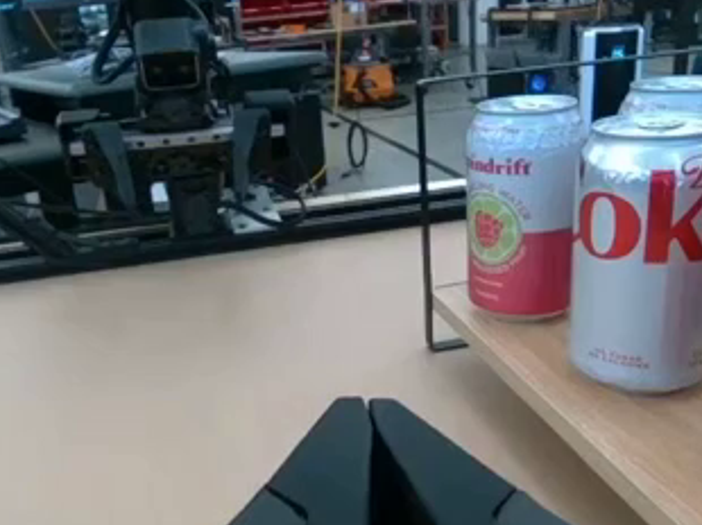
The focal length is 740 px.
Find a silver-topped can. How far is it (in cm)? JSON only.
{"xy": [528, 132], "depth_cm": 39.0}
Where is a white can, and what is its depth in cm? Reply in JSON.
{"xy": [660, 168], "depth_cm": 30.0}
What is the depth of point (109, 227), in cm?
78.5
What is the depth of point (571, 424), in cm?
32.7
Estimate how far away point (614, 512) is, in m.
0.34
